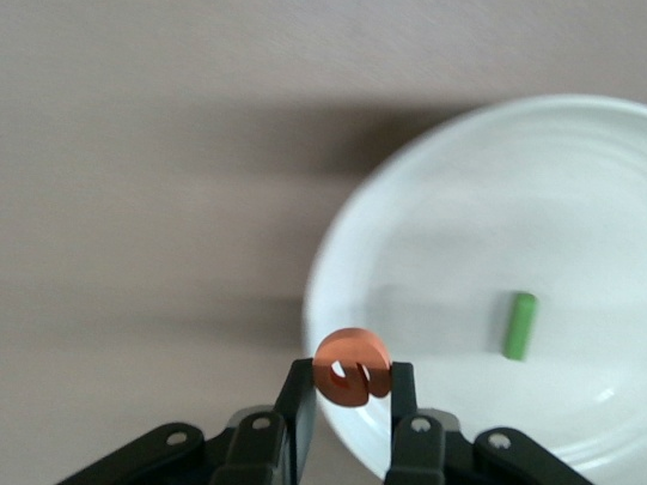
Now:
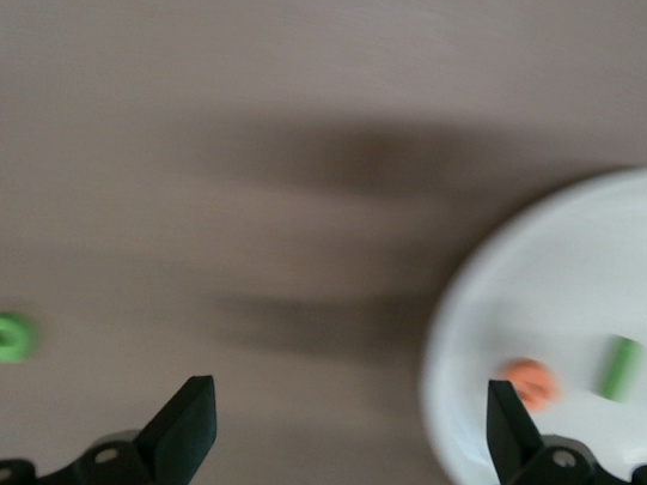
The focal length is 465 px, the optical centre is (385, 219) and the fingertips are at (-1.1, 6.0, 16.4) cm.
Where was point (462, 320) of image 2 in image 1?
[334, 291]
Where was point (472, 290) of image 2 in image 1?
[340, 257]
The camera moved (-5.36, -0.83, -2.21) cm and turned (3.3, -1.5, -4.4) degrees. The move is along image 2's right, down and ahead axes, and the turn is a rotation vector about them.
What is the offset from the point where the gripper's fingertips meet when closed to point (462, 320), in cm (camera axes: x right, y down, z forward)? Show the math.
Match in image 1: (334, 291)
Lens distortion: small
Without the rotation = (334, 291) rotated by (-3.3, 1.5, 4.4) degrees = (339, 315)
Shift in x = 339 - 462 = -123 px
Pixels from centre = 339 - 385 = -46 px
Depth = (focal length * move right - pixels from centre * move ahead) / shift = (465 * (-5.36) - (-46) * (-2.21)) / (-123) = (-2492.4 - 101.66) / (-123) = -2594.06 / (-123) = 21.1 cm
Right of the camera = (x - centre x) * depth / focal length = (462 - 385) * 21.1 / 465 = 3.5 cm
Down from the camera = (y - centre y) * depth / focal length = (320 - 219) * 21.1 / 465 = 4.6 cm
From the fingertips = (right, down, depth) - fingertips = (3.5, 4.6, 21.1) - (-1.1, 6.0, 16.4) = (4.6, -1.4, 4.7) cm
Between the fingers? no
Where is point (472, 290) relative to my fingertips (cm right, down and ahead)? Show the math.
Match in image 1: (340, 257)
Lens distortion: small
Without the rotation = (340, 257) rotated by (-3.3, 1.5, 4.4) degrees = (348, 281)
Shift in x = 348 - 472 = -124 px
Pixels from centre = 348 - 385 = -37 px
Depth = (focal length * move right - pixels from centre * move ahead) / shift = (465 * (-5.36) - (-37) * (-2.21)) / (-124) = (-2492.4 - 81.77) / (-124) = -2574.17 / (-124) = 20.8 cm
Right of the camera = (x - centre x) * depth / focal length = (472 - 385) * 20.8 / 465 = 3.9 cm
Down from the camera = (y - centre y) * depth / focal length = (290 - 219) * 20.8 / 465 = 3.2 cm
From the fingertips = (right, down, depth) - fingertips = (3.9, 3.2, 20.8) - (-1.1, 6.0, 16.4) = (5.0, -2.8, 4.4) cm
Between the fingers? no
